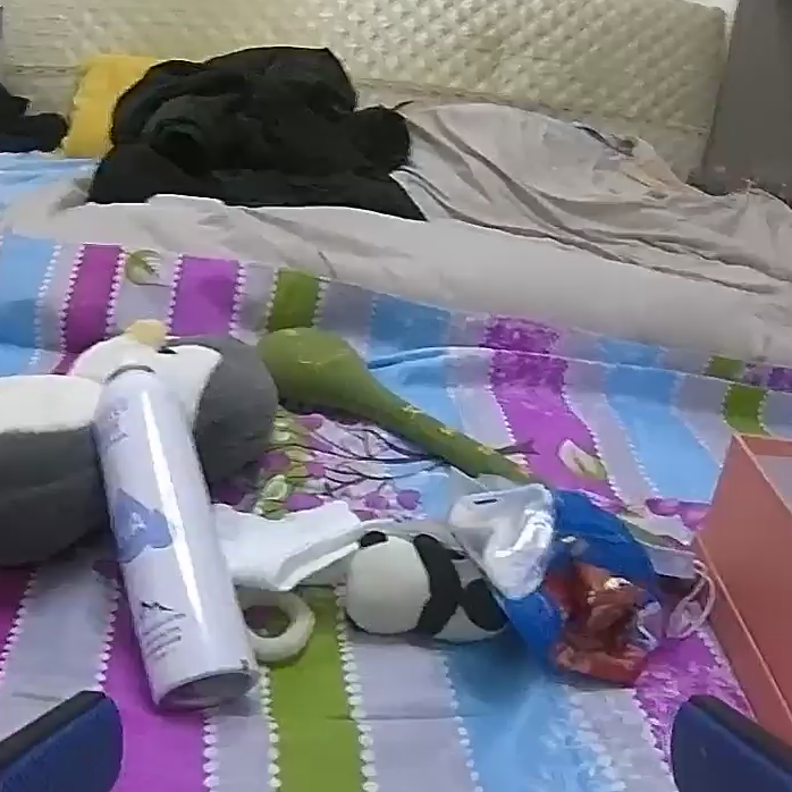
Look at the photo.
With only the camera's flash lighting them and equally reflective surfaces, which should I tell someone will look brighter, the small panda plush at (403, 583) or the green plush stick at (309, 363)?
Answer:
the small panda plush
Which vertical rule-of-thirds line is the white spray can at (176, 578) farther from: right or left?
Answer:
right
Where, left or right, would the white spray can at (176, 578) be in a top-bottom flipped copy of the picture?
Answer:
left
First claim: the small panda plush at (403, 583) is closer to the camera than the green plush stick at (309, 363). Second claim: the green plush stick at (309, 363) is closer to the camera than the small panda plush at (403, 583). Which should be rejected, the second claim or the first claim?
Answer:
the second claim
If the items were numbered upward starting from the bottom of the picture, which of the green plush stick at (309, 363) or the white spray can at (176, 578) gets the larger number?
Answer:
the green plush stick
